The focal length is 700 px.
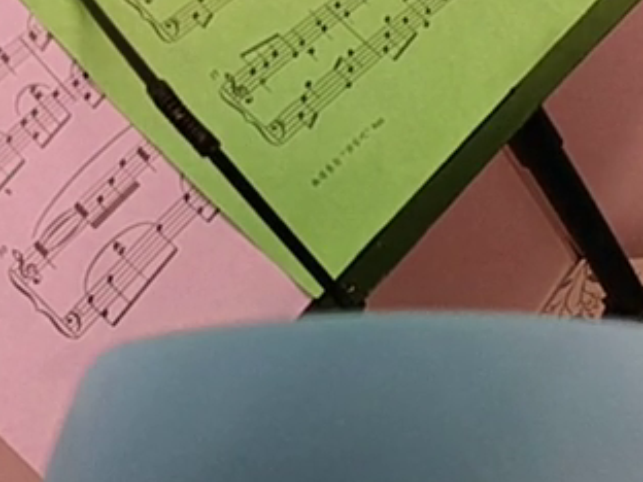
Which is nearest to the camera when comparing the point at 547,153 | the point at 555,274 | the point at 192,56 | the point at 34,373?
the point at 34,373

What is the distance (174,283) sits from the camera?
0.177 meters

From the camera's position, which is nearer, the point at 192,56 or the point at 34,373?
the point at 34,373

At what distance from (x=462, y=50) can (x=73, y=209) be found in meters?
0.128

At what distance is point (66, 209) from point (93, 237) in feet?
0.034

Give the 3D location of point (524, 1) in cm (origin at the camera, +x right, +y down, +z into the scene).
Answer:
(7.0, -8.6, 23.1)

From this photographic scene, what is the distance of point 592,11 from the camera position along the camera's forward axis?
23.6 centimetres

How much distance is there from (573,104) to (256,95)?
2.285ft

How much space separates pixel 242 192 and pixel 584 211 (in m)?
0.186

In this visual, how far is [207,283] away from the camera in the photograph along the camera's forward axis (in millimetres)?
179

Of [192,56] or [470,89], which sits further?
[470,89]

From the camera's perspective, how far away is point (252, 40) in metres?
0.198

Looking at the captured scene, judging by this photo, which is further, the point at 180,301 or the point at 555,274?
the point at 555,274

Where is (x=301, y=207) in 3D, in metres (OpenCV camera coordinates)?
(-0.005, -0.009, 0.189)

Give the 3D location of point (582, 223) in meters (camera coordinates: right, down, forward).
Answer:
(0.120, -0.009, 0.309)

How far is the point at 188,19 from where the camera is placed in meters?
0.194

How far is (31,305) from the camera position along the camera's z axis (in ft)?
0.545

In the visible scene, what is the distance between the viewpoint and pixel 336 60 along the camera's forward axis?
0.204m

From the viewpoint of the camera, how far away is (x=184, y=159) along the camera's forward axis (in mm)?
185

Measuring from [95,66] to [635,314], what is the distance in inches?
10.82

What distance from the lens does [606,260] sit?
317mm

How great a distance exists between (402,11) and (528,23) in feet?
0.156

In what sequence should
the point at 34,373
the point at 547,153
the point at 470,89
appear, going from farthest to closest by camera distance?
1. the point at 547,153
2. the point at 470,89
3. the point at 34,373
